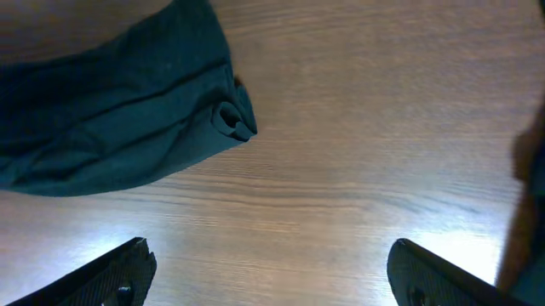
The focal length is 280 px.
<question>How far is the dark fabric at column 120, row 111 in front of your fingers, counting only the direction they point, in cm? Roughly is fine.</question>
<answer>About 23cm.</answer>
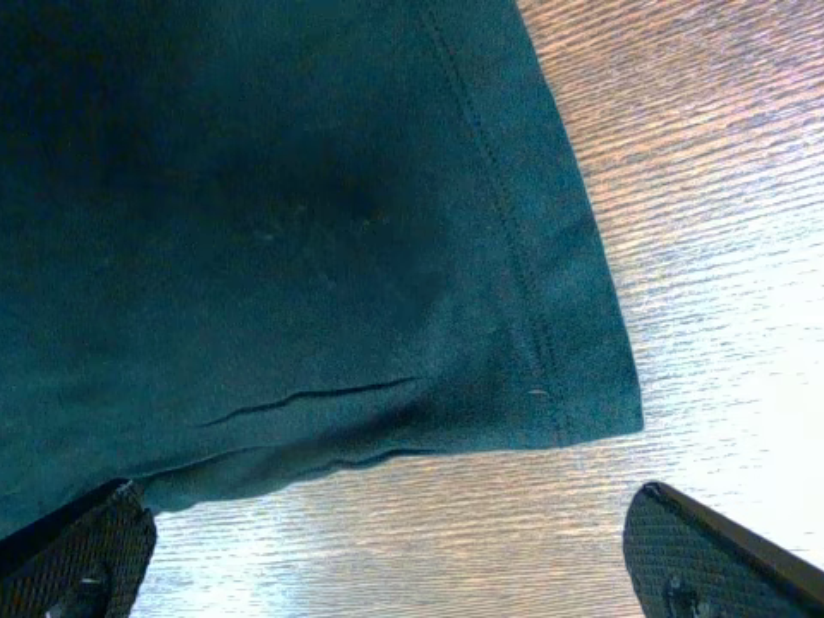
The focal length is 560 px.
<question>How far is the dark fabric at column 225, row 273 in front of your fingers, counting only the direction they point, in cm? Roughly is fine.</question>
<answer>About 10cm.</answer>
